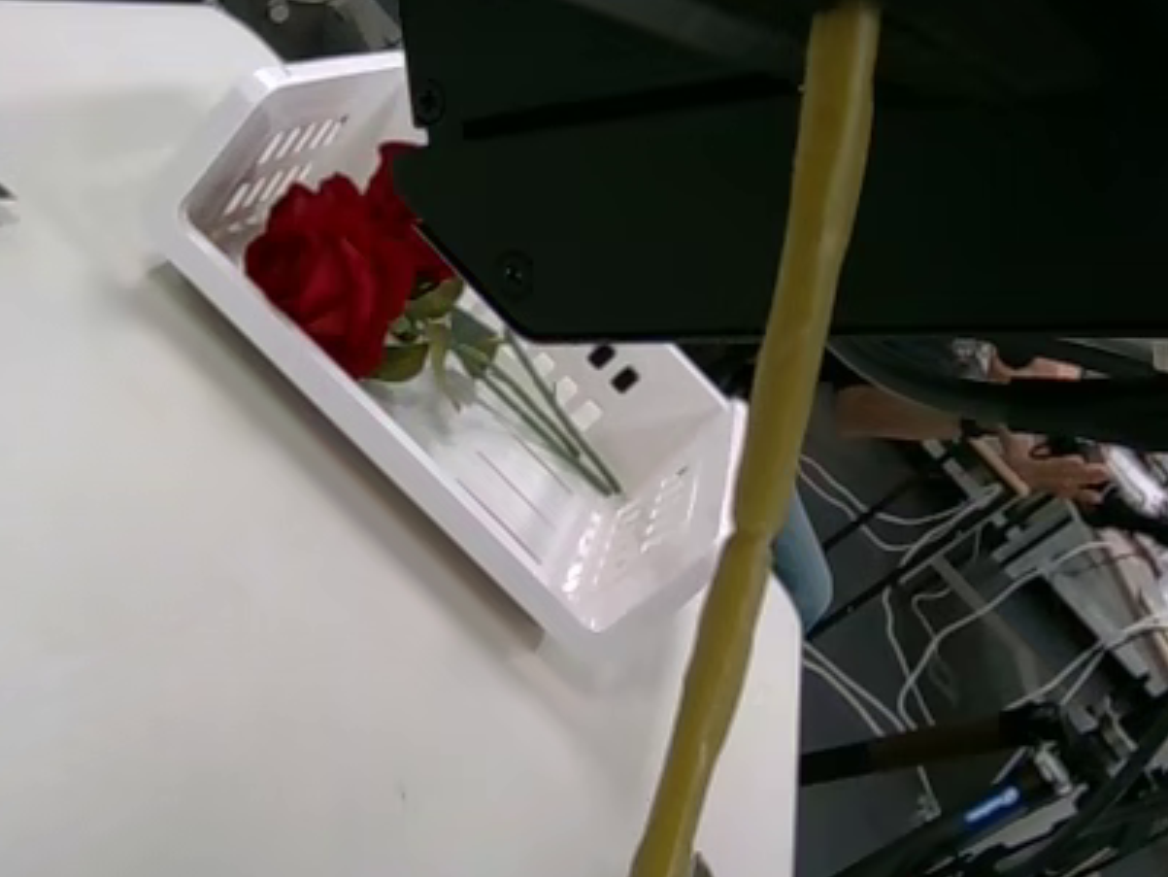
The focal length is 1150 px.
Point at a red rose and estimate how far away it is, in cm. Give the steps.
Position in the image: (330, 263)
Endpoints: (272, 214), (397, 315)
Apparent size = sqrt((397 - 272)**2 + (315 - 214)**2) = 161 px
Physical size ~ 9.0 cm
Distance from the camera = focal length * physical size / apparent size = 1150 * 9.0 / 161 = 64.3 cm
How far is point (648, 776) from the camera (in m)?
0.650
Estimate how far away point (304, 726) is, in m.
0.484
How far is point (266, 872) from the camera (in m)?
0.422
